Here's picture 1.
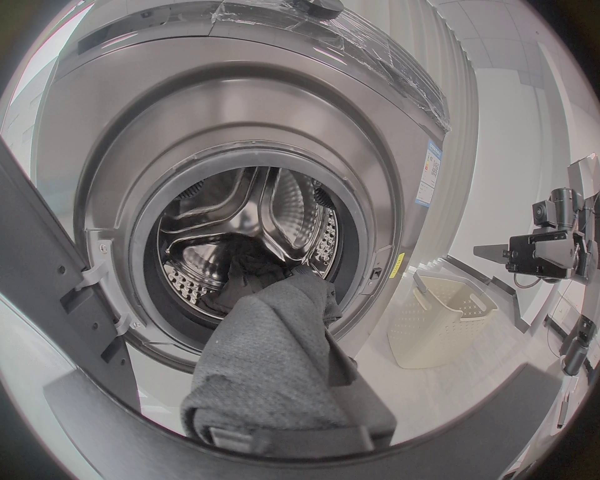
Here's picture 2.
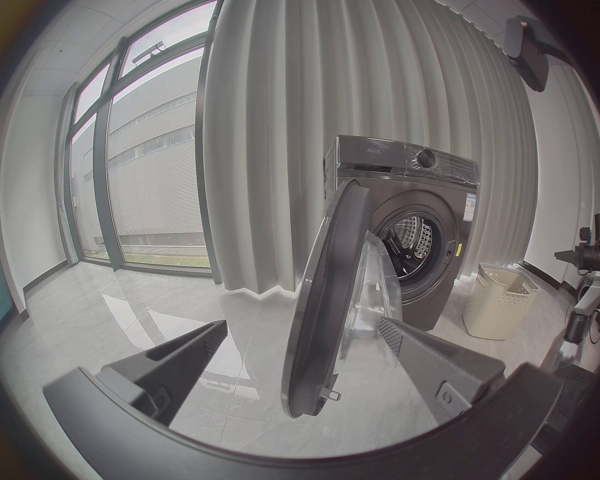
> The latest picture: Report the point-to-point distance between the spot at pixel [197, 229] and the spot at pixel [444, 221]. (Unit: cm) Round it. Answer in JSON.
{"estimate_cm": 149}
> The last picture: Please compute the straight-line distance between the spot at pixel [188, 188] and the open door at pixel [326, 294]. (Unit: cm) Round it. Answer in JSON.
{"estimate_cm": 128}
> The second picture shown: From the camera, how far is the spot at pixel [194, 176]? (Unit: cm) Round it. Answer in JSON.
{"estimate_cm": 98}
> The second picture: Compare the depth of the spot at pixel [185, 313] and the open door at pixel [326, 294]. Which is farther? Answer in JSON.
{"estimate": "spot at pixel [185, 313]"}
